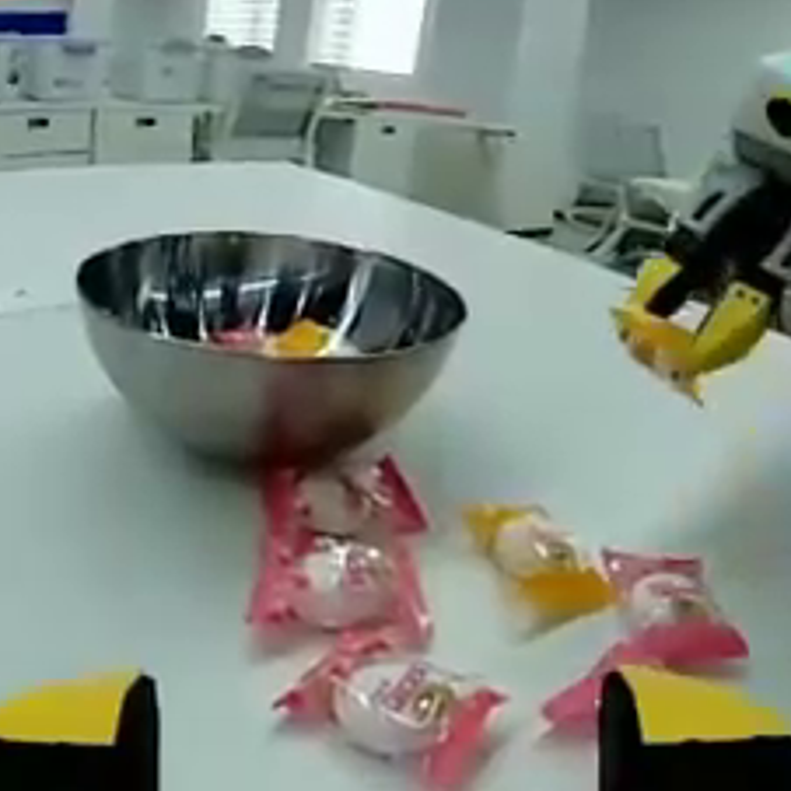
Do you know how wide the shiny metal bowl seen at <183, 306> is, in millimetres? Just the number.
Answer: 159
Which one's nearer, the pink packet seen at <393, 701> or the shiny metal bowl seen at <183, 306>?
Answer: pink packet
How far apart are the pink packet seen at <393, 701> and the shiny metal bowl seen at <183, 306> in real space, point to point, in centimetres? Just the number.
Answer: 27.3
